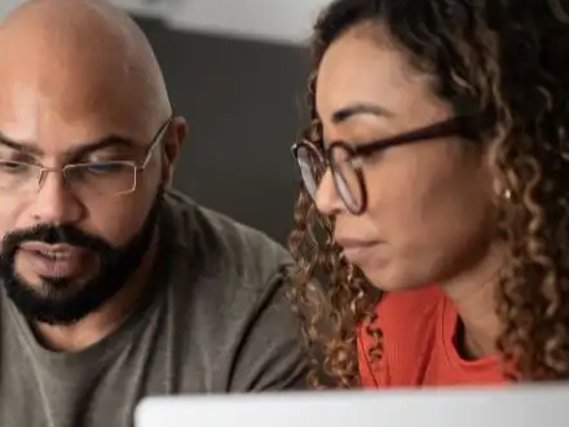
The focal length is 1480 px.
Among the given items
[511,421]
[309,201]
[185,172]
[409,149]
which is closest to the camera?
[511,421]

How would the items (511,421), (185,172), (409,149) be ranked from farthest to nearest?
(185,172) → (409,149) → (511,421)

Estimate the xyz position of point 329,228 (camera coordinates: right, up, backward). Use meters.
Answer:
(0.04, -0.01, -1.30)

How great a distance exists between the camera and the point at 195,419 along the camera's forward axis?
1.87 feet

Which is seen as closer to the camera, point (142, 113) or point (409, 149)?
point (409, 149)

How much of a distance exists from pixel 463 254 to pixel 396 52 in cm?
15

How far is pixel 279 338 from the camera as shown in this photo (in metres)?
1.46

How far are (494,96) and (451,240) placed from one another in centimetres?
10

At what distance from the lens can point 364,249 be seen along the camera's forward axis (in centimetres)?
104

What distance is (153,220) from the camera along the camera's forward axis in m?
1.45

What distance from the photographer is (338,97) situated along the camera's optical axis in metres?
1.05

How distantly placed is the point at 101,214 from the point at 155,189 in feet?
0.28

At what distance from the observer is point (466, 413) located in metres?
0.55

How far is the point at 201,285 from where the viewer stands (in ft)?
4.95

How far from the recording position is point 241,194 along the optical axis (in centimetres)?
304

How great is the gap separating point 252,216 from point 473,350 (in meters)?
1.92

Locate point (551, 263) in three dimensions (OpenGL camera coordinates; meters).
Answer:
(0.17, -0.03, -0.98)

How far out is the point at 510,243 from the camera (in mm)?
1016

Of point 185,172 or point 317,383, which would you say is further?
point 185,172

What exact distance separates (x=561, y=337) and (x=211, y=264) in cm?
63

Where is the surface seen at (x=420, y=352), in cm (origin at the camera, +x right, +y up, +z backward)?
(11, -11, -123)

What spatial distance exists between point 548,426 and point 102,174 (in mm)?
884
